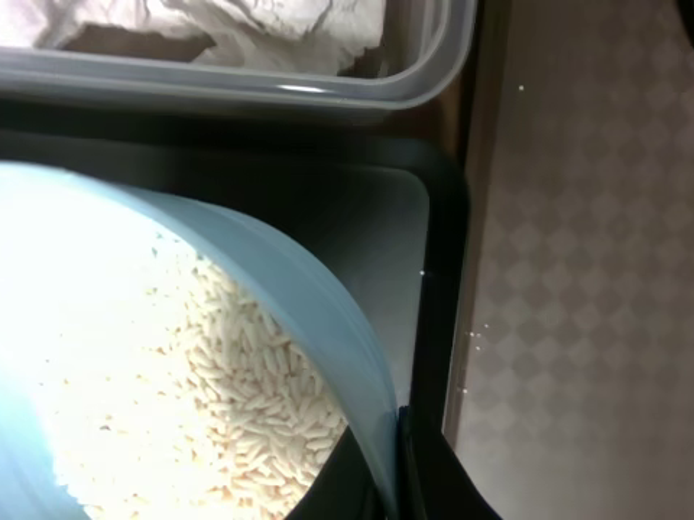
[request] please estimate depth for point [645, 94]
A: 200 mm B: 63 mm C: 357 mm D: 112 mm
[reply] A: 200 mm
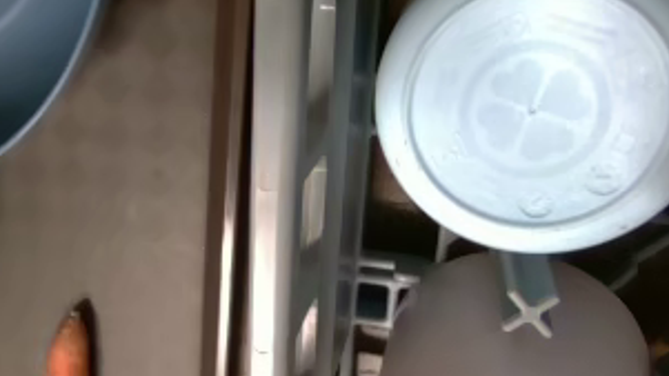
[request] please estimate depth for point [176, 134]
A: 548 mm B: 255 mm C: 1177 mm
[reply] B: 255 mm
